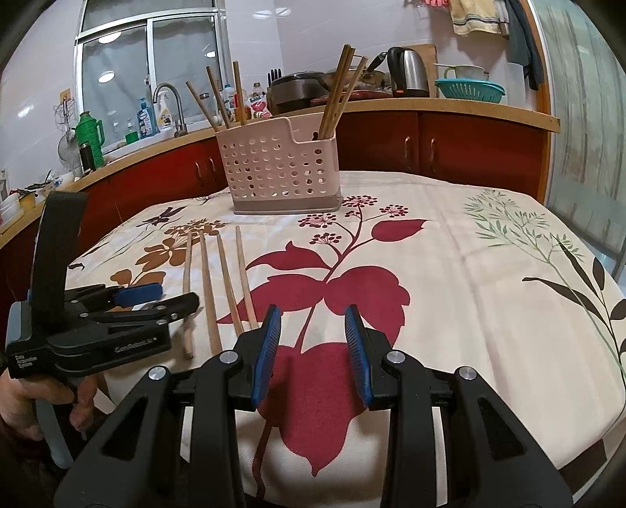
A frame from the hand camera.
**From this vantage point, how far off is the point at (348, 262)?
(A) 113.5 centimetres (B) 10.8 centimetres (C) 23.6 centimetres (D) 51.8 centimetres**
(C)

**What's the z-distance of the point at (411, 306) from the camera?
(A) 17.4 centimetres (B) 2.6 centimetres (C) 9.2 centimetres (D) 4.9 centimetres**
(A)

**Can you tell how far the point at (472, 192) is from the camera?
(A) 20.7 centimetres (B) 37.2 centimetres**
(B)

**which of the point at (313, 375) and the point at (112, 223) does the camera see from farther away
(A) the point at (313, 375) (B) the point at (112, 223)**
(B)

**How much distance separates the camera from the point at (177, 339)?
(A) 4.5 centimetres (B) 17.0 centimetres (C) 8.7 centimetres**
(B)

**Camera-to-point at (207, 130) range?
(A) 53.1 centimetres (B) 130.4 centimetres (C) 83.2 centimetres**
(C)

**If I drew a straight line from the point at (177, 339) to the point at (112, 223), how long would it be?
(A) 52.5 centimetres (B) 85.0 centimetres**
(B)

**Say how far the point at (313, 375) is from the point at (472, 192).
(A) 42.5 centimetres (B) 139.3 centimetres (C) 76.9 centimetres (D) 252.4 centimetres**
(A)

